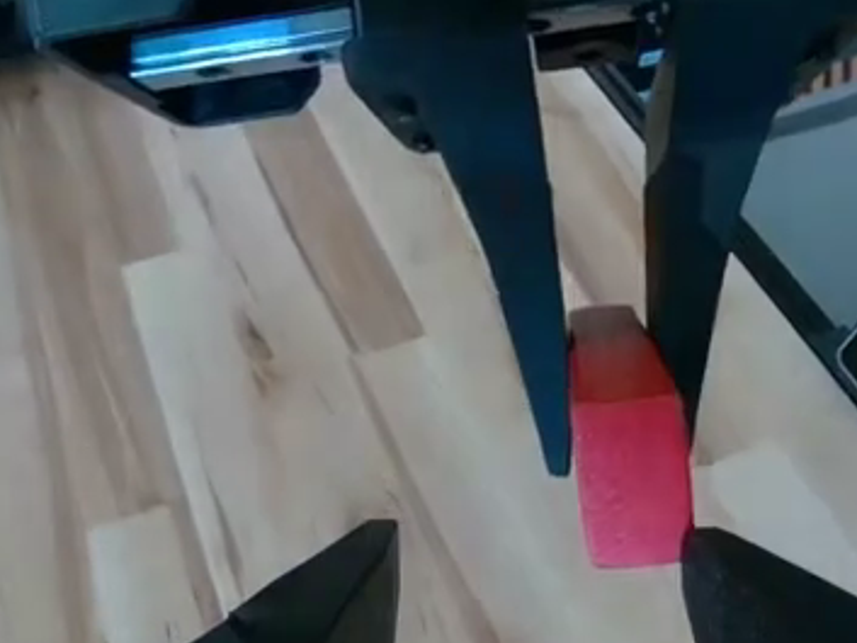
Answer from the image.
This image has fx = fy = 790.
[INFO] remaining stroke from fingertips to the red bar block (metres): 0.009
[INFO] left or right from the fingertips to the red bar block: right
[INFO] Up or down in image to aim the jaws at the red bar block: up
